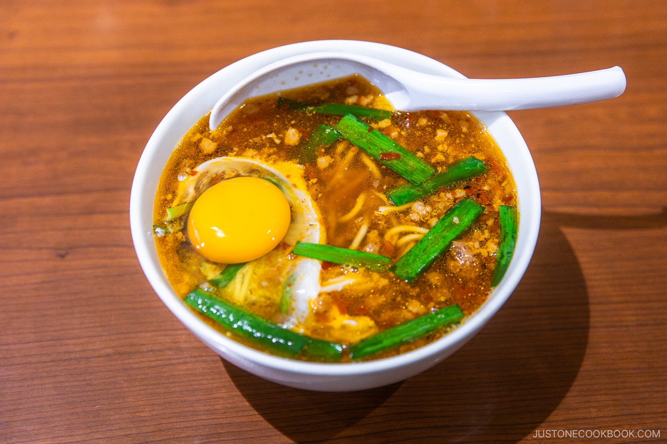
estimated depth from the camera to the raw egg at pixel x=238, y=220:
258 mm
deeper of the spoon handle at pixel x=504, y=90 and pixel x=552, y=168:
Pixel x=552, y=168
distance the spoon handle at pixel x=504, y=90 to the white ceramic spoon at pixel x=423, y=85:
34 mm
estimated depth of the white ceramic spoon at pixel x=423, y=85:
264 mm
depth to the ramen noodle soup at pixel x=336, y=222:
271 mm
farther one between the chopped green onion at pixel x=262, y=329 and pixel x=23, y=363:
Pixel x=23, y=363
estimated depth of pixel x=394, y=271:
253 mm
